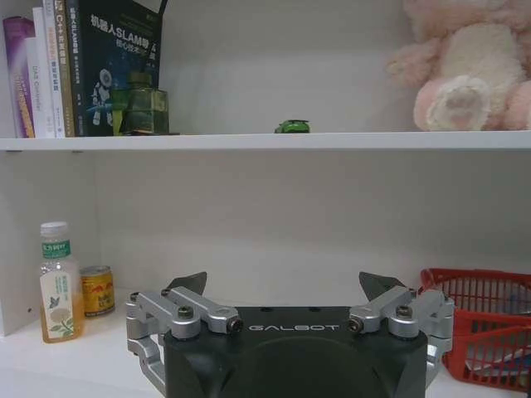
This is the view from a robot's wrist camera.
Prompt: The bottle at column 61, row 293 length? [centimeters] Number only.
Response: 20.8

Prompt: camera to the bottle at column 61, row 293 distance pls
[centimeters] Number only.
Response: 54.9

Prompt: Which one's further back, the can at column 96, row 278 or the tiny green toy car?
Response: can

